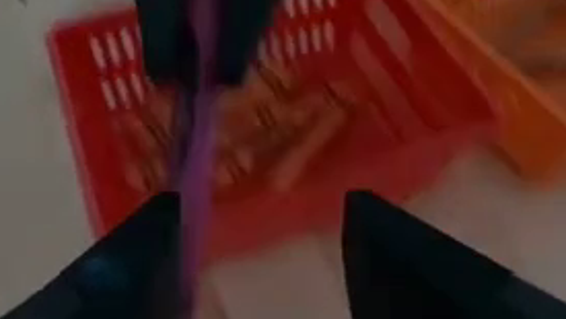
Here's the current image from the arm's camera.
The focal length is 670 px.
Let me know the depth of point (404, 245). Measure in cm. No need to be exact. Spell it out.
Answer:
Nine centimetres
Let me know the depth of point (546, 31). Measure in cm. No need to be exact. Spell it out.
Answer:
Thirty-six centimetres
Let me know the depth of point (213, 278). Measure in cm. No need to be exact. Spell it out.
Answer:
Twenty-seven centimetres
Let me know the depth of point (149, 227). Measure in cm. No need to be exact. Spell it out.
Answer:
Nine centimetres
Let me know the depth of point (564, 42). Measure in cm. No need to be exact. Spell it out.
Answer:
Thirty-five centimetres
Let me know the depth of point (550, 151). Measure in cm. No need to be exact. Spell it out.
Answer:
Twenty-seven centimetres
